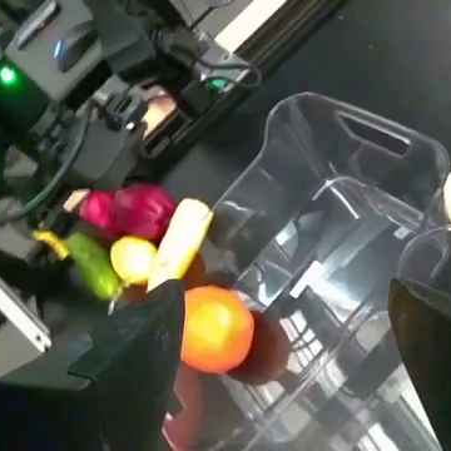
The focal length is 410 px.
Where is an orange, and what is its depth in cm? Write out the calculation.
Pixel: (218, 320)
Edges: (215, 373), (221, 288)
Size in the image = √((221 - 215)² + (373 - 288)²) = 85 px
Physical size ≈ 7.0 cm
Distance = focal length × physical size / size in the image = 410 × 7.0 / 85 = 33.8 cm
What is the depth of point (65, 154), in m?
0.358
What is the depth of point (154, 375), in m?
0.082
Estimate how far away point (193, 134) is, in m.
0.581
